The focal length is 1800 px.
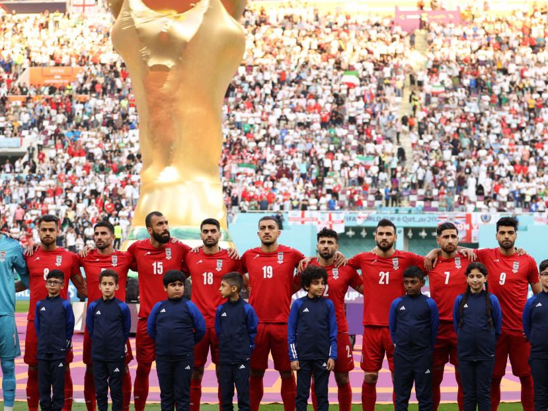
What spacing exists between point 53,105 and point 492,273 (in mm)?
55747

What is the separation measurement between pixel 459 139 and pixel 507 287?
4658 cm

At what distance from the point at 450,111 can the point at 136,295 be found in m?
37.7

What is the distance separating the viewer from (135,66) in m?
31.2

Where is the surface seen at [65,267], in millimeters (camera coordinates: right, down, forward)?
(-1809, 543, 15663)

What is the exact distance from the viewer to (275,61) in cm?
7426

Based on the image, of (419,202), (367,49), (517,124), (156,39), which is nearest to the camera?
(156,39)

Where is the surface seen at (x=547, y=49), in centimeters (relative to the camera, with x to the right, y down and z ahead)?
(1122, -643, 7430)

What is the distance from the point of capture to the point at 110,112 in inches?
2668

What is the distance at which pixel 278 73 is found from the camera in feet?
236

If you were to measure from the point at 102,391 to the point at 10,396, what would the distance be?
0.86 meters

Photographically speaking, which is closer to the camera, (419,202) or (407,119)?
(419,202)

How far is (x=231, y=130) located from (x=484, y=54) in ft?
45.8

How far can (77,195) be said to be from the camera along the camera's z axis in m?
56.8

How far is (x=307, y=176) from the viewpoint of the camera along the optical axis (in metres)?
57.7

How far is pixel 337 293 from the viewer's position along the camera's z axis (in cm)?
1530

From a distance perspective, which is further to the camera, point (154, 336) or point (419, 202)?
point (419, 202)

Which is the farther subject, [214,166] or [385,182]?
[385,182]

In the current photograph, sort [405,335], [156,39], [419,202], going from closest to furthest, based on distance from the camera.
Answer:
[405,335] < [156,39] < [419,202]

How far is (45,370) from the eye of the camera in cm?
1456

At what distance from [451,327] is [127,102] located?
181 feet

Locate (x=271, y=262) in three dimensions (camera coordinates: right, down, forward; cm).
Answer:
(-2, 48, 1529)

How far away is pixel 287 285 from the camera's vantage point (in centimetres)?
1526
